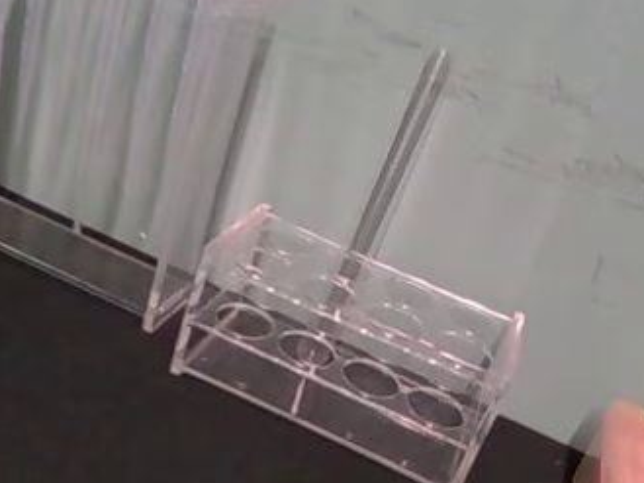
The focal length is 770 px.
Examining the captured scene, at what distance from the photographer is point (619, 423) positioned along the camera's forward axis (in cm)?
37.6

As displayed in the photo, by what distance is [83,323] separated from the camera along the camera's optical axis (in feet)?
1.307

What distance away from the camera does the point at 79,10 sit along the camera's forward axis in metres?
0.437

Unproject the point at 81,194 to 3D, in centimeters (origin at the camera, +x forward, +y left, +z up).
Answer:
(48.2, 14.9, 2.9)

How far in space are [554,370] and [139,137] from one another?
0.272 meters

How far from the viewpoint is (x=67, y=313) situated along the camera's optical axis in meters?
0.403

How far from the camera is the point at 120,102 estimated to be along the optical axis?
0.451m

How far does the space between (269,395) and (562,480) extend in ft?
0.539

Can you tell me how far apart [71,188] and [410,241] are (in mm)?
215

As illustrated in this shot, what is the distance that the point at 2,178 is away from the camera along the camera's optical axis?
0.497m

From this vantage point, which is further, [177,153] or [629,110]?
[177,153]

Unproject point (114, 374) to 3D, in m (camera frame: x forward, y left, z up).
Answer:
(0.372, 0.100, -0.064)

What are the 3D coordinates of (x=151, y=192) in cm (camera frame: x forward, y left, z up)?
(46.7, 10.2, 2.9)

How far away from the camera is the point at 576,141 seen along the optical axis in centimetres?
38.1

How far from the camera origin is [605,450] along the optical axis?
1.183 ft

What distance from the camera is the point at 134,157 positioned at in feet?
1.511

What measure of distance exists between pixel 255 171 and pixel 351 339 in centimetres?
11.1

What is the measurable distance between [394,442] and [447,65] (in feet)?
0.630

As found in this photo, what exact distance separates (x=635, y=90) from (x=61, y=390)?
11.89 inches
